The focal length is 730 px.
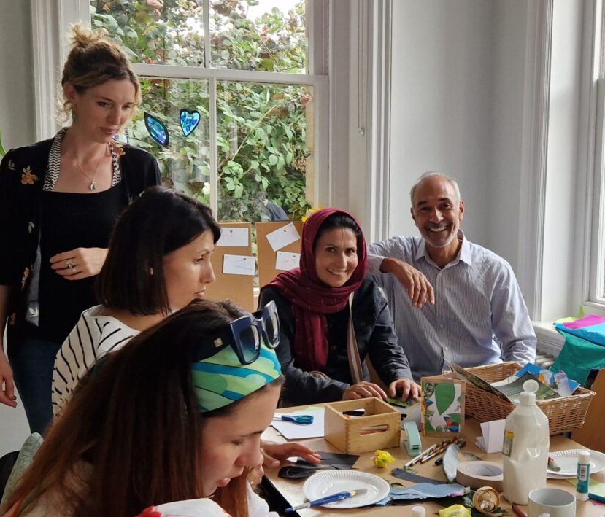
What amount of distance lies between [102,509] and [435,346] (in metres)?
1.99

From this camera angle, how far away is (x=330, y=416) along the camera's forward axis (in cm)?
174

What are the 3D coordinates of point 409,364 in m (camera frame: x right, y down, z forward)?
(0.39, 0.39, 2.61)

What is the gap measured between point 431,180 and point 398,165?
0.51 meters

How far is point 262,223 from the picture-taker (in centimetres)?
317

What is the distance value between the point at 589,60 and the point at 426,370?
1467 millimetres

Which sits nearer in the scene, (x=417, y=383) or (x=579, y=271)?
(x=417, y=383)

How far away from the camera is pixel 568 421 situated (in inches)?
68.6

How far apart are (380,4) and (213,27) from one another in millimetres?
715

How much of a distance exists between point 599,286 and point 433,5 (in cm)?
142

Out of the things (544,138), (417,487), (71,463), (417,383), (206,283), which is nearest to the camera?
(71,463)

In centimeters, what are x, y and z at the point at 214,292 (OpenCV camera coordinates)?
(-37, 14, 307)

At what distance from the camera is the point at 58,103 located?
2.68 metres

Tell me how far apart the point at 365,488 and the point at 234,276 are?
5.60ft

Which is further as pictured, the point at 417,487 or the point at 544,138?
the point at 544,138

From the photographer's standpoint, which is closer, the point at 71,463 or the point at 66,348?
the point at 71,463

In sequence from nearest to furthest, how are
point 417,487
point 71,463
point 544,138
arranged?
point 71,463, point 417,487, point 544,138

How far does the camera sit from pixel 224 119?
315 centimetres

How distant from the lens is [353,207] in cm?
331

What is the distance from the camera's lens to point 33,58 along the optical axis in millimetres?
2691

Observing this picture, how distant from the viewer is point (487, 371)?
203 cm

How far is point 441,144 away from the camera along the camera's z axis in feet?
10.8

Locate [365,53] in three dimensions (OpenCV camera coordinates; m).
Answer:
(0.27, -0.89, 3.15)
